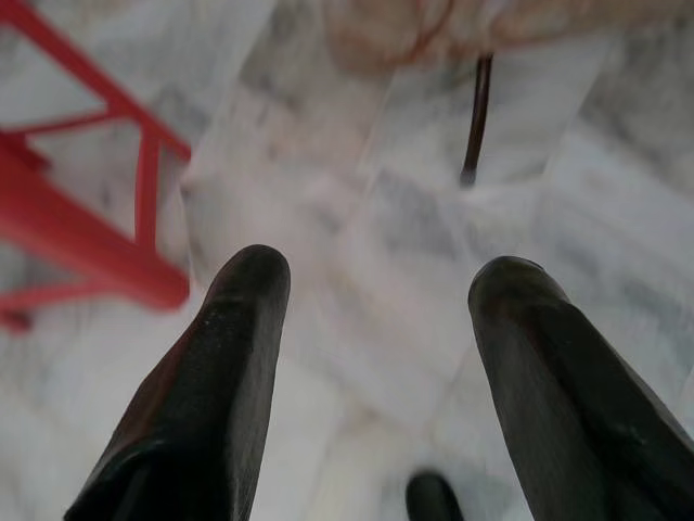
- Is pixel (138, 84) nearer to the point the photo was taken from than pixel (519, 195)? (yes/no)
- No
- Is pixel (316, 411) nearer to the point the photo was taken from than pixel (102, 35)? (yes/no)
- Yes
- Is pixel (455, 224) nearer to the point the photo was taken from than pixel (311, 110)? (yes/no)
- Yes
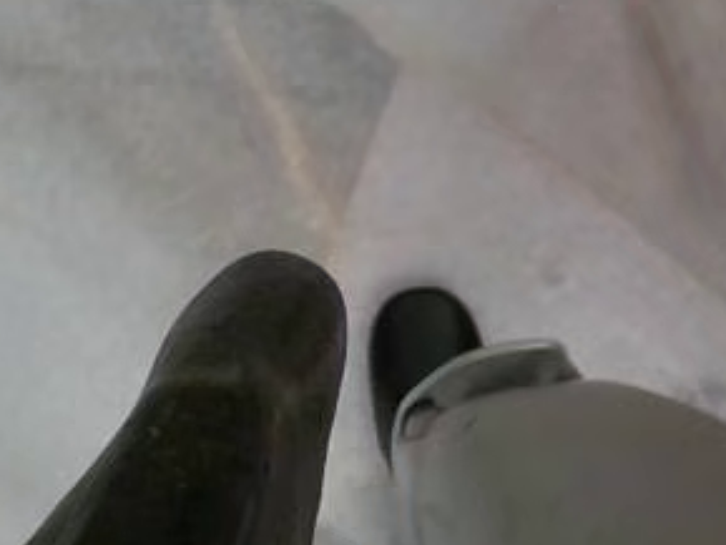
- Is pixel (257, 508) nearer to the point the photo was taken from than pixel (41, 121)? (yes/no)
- Yes
